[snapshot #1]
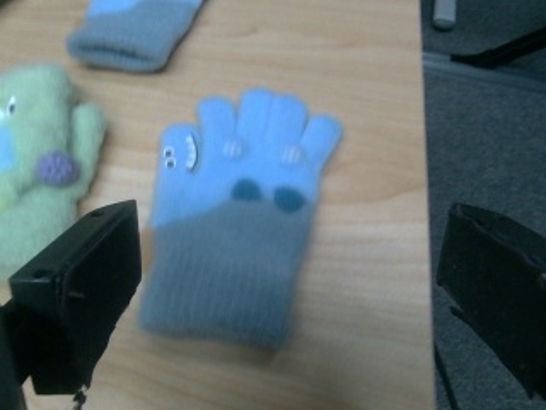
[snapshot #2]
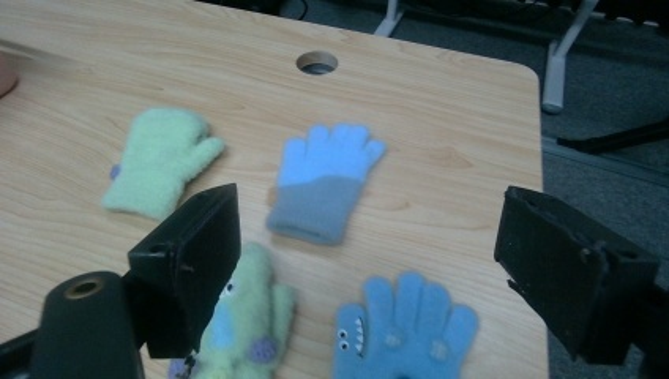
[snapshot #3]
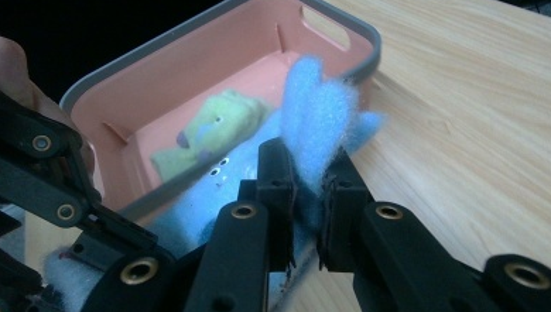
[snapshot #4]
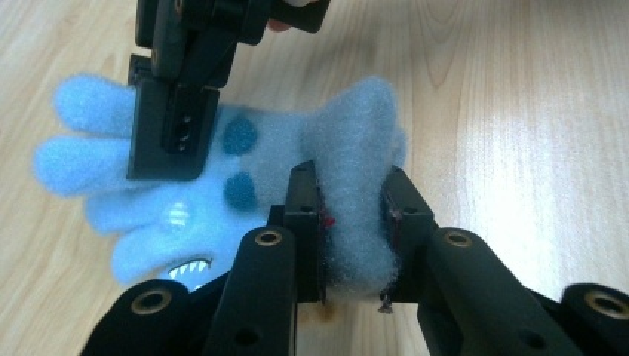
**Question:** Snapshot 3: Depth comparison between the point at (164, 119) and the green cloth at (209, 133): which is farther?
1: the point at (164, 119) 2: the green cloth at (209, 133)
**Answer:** 1

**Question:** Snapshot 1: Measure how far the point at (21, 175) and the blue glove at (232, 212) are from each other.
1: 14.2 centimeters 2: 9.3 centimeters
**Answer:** 2

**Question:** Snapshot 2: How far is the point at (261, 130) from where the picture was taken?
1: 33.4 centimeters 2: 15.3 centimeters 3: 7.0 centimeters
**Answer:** 1

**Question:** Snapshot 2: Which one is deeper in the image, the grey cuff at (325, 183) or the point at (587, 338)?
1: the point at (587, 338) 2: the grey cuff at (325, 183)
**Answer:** 2

